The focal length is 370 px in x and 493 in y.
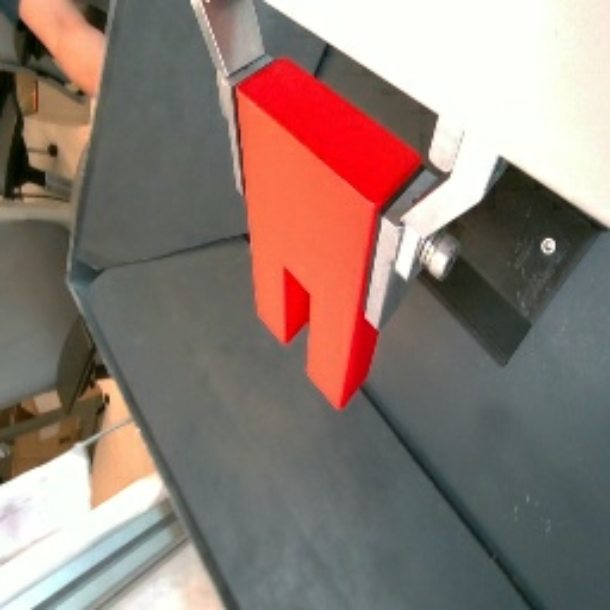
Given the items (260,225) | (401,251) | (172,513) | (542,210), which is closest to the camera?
(401,251)

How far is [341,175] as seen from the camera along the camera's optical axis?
0.10 metres

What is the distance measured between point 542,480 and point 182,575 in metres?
0.38

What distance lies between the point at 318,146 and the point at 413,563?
336 mm

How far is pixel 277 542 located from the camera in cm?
36.2

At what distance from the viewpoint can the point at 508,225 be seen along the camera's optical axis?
31.1cm

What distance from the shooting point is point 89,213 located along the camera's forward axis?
467 mm

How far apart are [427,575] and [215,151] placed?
40.4cm

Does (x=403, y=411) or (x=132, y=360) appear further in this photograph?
(x=132, y=360)

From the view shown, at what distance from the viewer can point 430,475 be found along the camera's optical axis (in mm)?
379

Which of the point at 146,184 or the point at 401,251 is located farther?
the point at 146,184

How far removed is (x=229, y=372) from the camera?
428 mm

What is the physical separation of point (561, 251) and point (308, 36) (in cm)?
28.6

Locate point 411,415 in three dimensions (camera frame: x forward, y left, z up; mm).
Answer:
(385, -117, -86)

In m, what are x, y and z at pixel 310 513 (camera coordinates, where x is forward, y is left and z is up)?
(0.368, -0.013, -0.155)

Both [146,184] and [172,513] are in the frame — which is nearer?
[172,513]

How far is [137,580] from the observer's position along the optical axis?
1.290 feet

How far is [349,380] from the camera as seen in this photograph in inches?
6.32

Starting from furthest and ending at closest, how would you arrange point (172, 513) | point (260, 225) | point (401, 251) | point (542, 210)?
point (172, 513)
point (542, 210)
point (260, 225)
point (401, 251)

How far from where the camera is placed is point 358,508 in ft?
1.20

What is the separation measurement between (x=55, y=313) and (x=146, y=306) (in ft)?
3.83

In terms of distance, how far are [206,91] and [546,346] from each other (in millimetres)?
388

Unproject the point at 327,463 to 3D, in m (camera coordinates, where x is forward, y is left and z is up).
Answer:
(0.383, -0.030, -0.123)
